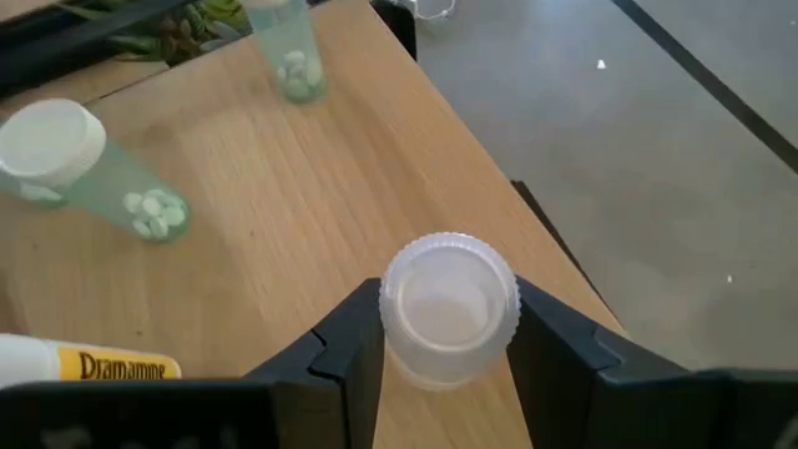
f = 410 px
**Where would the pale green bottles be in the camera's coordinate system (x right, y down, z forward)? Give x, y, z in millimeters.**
(-96, -13, 137)

